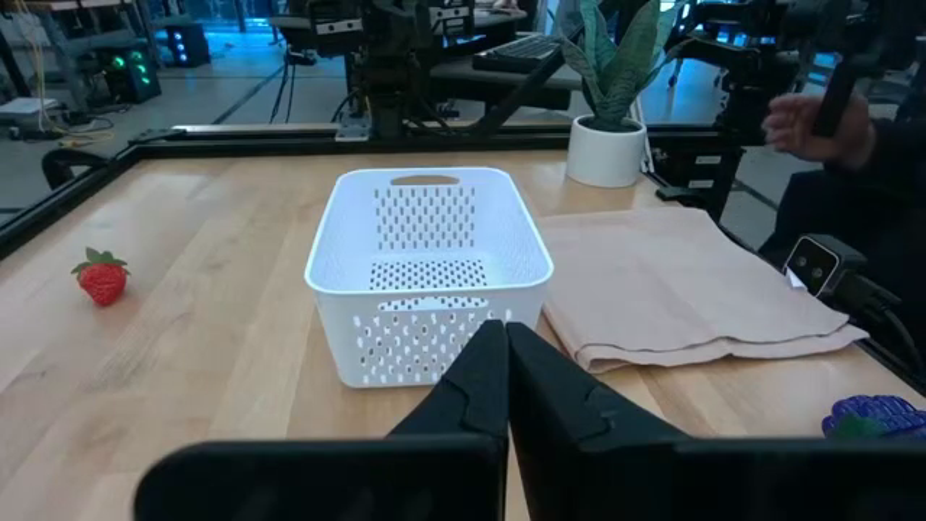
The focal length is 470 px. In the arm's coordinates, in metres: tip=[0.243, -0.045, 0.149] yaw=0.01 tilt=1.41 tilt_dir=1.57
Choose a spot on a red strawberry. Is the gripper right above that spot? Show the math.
Red strawberry: pixel (100, 278)
Spot straight below the gripper: below the image
Offset right in the image: about -0.297 m
Offset up in the image: about 0.228 m
Image right, in the arm's axes = (cos(yaw), sin(yaw)) = (cos(0.01), sin(0.01)) = (1.000, 0.010)
Image up, in the arm's axes = (-sin(yaw), cos(yaw)) = (-0.010, 1.000)
Move = offset right * image right + offset up * image up = -0.297 * (1.000, 0.010) + 0.228 * (-0.010, 1.000) = (-0.299, 0.225) m
Goal = tip + move = (0.243, -0.045) + (-0.299, 0.225) = (-0.056, 0.180) m
Distance to move = sqrt((-0.299)^2 + 0.225^2) = 0.374 m
Lined up (within 0.02 m)? 0.374 >= 0.02, so no
